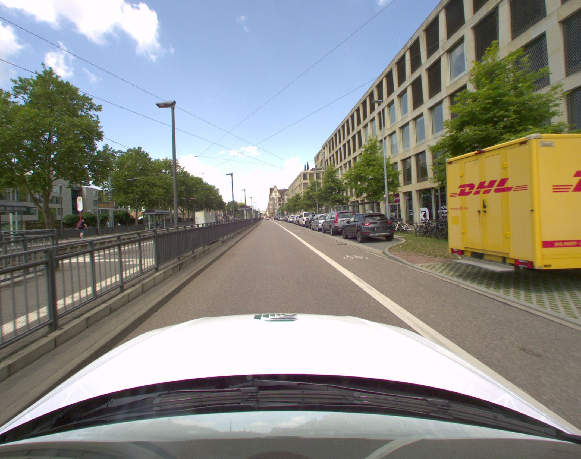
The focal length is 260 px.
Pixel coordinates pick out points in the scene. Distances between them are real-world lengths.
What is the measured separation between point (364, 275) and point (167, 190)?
54.6 metres

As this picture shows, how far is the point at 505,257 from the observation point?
18.0 feet

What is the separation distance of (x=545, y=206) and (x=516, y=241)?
735mm

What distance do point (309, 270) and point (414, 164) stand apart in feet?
85.3

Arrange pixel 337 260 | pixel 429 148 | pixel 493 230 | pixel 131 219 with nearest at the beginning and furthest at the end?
1. pixel 493 230
2. pixel 337 260
3. pixel 429 148
4. pixel 131 219

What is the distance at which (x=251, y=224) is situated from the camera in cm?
3807

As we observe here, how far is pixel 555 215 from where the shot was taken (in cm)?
496

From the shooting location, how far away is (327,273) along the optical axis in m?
6.69

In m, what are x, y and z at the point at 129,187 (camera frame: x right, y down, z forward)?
(-30.96, -7.92, 47.80)

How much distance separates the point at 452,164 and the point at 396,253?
383 cm

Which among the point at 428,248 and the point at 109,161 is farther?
the point at 109,161

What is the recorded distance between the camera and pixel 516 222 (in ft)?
17.2

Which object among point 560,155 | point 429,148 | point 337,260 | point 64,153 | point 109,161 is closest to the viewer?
point 560,155

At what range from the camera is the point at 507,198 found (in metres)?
5.36

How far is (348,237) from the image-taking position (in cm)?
1723

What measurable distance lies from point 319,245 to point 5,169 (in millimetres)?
31424

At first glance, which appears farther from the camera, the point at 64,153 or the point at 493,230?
the point at 64,153

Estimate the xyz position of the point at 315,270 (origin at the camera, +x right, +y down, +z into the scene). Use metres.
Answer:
(0.60, 1.04, 6.94)

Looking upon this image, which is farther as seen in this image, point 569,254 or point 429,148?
point 429,148

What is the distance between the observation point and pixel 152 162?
52.8 meters

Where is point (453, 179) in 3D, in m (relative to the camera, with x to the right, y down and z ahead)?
(3.92, -1.22, 6.66)

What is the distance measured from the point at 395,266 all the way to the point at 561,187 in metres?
3.65

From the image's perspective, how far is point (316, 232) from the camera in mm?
23322
